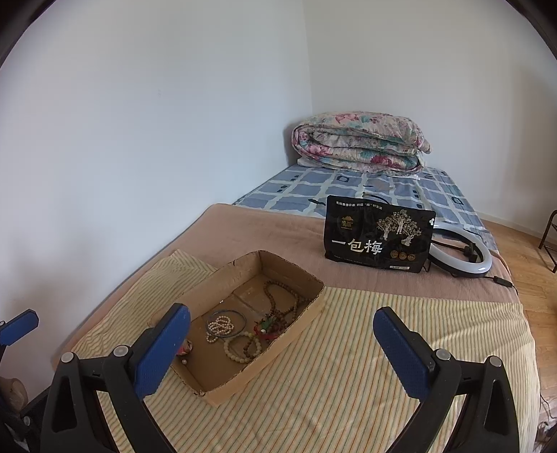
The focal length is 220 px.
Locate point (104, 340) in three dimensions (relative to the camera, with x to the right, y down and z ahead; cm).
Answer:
(-35.6, 22.3, 29.9)

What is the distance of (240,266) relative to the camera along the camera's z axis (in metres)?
0.419

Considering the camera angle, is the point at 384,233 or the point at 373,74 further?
the point at 373,74

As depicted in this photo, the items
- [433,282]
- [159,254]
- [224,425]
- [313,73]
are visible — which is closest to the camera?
[224,425]

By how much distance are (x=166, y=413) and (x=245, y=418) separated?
0.123 meters

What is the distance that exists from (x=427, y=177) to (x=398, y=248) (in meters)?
0.981

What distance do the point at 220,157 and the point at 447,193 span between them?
3.484 ft

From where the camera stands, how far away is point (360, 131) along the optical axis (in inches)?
38.75

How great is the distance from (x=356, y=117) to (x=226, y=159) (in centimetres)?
70.1

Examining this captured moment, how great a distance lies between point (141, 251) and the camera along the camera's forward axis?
1.690ft

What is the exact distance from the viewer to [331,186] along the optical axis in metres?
0.917

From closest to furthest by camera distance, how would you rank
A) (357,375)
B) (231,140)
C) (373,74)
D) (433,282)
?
1. (357,375)
2. (433,282)
3. (231,140)
4. (373,74)

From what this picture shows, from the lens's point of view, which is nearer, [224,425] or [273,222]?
[224,425]

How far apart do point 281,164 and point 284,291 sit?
91.4cm

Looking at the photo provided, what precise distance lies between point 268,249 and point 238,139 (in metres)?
0.503

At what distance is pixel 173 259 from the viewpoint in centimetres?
51.1

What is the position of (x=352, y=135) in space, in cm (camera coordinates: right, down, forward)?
(38.1, -47.7, 103.7)

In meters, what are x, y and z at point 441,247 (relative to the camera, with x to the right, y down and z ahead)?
(0.438, 0.050, 0.477)

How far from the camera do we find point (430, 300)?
0.338 meters

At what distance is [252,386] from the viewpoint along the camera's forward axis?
0.827ft

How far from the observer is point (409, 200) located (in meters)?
0.784

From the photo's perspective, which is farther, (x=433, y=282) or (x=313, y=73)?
(x=313, y=73)

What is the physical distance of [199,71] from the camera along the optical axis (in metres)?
0.549
